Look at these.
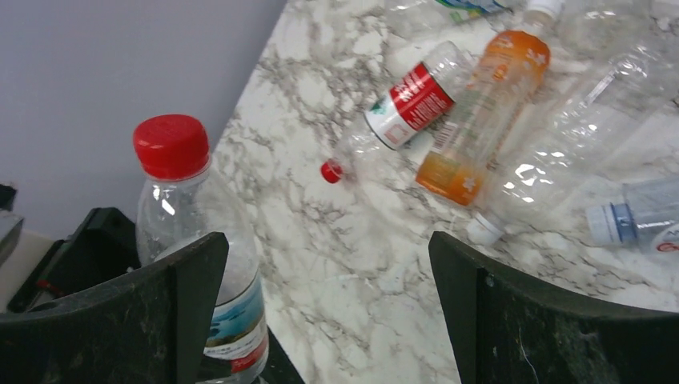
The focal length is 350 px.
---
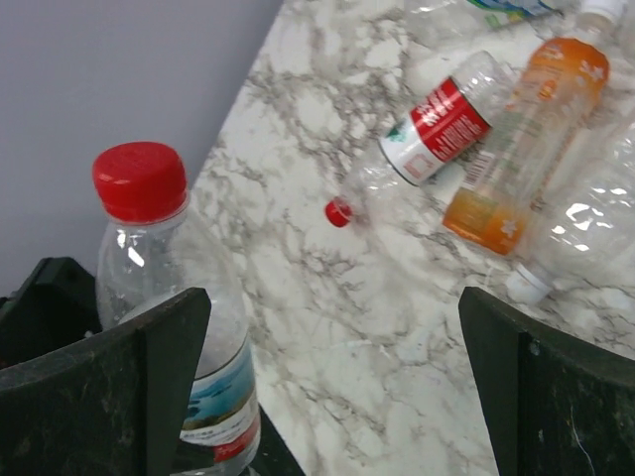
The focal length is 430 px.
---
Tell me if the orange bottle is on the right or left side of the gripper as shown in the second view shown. right
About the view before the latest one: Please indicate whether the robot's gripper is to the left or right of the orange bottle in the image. left
